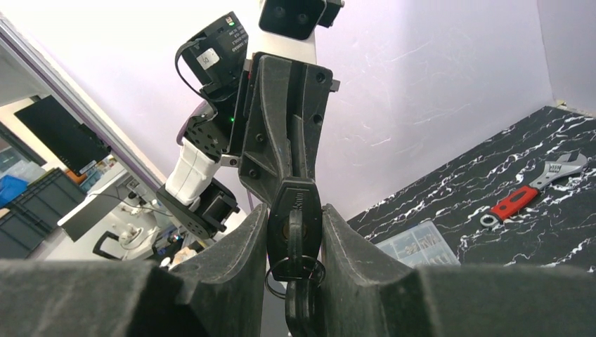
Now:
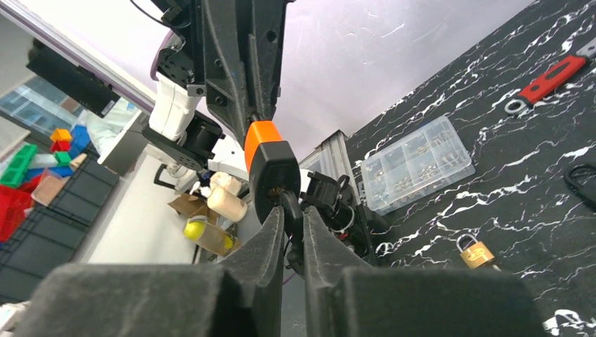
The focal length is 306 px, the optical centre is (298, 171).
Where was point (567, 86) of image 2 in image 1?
[527, 210]
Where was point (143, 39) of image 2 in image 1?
[156, 111]
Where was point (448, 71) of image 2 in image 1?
[424, 182]
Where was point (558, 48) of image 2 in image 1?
[513, 178]
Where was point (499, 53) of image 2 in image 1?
[466, 174]
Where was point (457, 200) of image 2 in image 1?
hidden
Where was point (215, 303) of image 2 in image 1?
on the gripper
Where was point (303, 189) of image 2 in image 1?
hidden
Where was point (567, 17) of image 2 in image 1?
[515, 156]
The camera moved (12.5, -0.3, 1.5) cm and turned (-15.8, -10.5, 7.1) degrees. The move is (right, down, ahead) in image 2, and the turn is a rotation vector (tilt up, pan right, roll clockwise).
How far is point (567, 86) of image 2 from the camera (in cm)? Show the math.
Match in image 1: (527, 210)
Lens distortion: small
With the camera's turn undone = (527, 210) rotated by (15.8, 10.5, -7.1) degrees = (633, 86)
Disparity in x = 633 − 567 = 66 px
Pixels from centre = 633 − 298 = 335 px
Depth = (focal length × move right − pixels from centre × move ahead) / disparity = (306 × 12.5 − 335 × 1.5) / 66 = (3825 − 502.5) / 66 = 3322.5 / 66 = 50.3 cm
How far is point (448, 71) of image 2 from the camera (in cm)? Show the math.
Match in image 1: (424, 182)
Lens distortion: small
With the camera's turn undone = (424, 182) rotated by (15.8, 10.5, -7.1) degrees = (497, 71)
Disparity in x = 497 − 448 = 49 px
Pixels from centre = 497 − 298 = 199 px
Depth = (focal length × move right − pixels from centre × move ahead) / disparity = (306 × 12.5 − 199 × 1.5) / 49 = (3825 − 298.5) / 49 = 3526.5 / 49 = 72.0 cm
